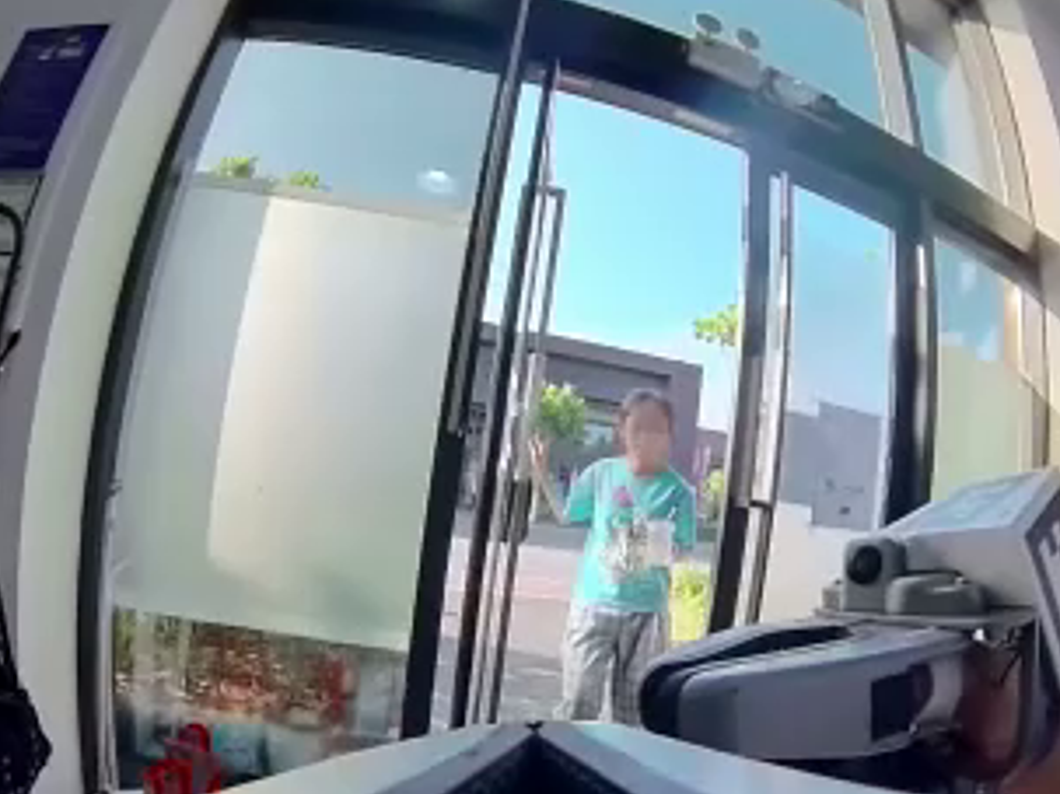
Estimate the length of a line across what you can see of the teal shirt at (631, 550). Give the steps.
True size: about 38.9 cm
Edges: (631, 477), (631, 610)
Apparent size = 610 - 477 = 133 px
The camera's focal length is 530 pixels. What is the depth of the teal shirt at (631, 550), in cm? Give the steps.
Depth = focal length * true size / apparent size = 530 * 38.9 / 133 = 155.0 cm
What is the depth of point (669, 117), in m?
1.533
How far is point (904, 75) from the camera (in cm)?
167.3
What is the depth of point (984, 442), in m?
1.763
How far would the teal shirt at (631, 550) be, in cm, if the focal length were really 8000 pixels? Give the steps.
Depth = focal length * true size / apparent size = 8000 * 38.9 / 133 = 2339.8 cm
